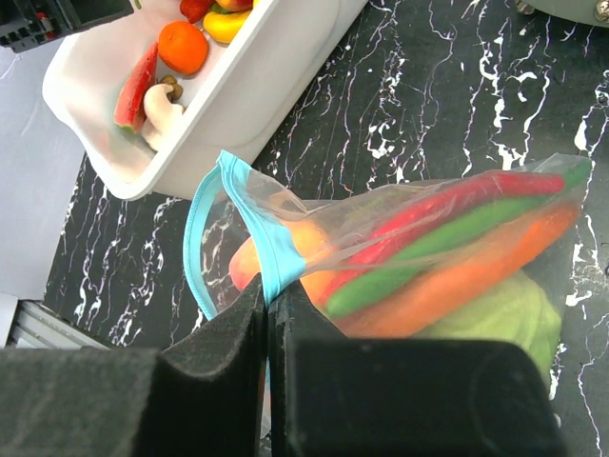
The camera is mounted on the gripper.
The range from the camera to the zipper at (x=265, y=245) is 14 centimeters.
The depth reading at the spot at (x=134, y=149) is 57 centimeters.
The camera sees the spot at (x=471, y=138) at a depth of 40 centimeters.
